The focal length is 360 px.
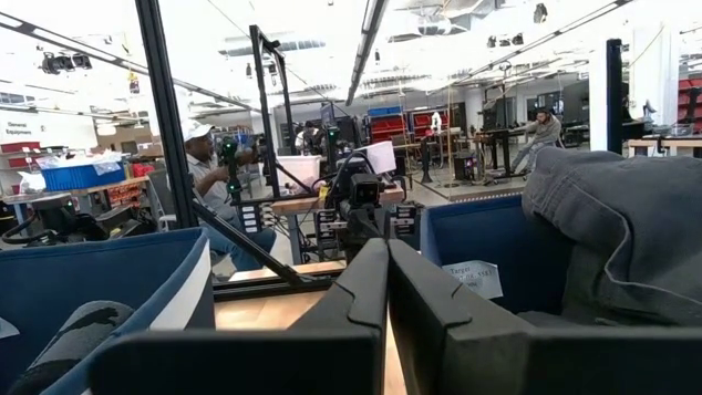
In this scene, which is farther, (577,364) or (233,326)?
(233,326)

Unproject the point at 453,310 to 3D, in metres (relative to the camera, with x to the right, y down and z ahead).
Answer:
(0.019, 0.021, 0.065)

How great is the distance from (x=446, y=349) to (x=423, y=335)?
0.01 metres

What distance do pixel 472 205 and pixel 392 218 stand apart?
351 mm

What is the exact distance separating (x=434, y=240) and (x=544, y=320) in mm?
100

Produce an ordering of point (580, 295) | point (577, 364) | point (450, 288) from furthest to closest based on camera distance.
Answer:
point (580, 295) → point (450, 288) → point (577, 364)

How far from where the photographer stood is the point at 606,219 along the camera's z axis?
0.759 feet

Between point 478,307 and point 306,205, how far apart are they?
2138 millimetres

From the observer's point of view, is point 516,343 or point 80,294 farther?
point 80,294

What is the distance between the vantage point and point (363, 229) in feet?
2.01

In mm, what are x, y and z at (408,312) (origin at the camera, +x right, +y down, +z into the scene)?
(13, 26, 81)

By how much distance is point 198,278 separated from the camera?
0.28 meters

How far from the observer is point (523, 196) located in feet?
1.02

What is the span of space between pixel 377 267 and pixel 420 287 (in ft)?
0.04

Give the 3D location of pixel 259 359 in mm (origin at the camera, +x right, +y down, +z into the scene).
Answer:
(-9, 15, 34)

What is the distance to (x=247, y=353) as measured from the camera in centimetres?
3.3

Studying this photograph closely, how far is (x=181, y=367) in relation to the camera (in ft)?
0.11

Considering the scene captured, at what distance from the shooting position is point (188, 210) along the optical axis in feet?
2.43

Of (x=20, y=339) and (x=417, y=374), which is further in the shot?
(x=20, y=339)

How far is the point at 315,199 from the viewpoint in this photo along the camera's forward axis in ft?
7.28

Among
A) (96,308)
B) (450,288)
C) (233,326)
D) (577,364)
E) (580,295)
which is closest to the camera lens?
(577,364)

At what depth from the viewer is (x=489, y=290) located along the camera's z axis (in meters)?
0.32

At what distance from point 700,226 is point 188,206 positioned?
76.0 cm
